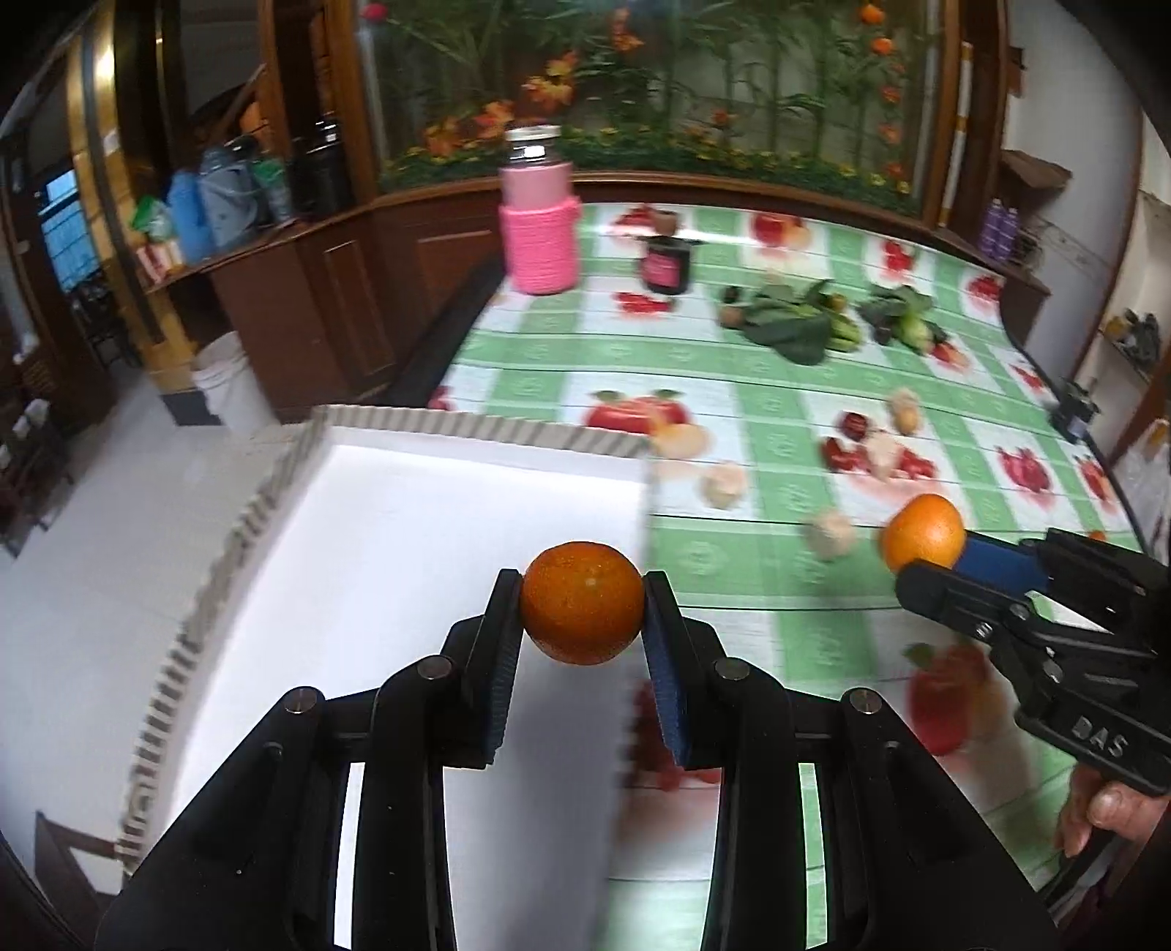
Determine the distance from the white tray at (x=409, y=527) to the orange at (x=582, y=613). 17.8 centimeters
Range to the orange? 10.2 centimeters
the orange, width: 3.0 centimeters
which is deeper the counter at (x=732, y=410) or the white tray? The counter
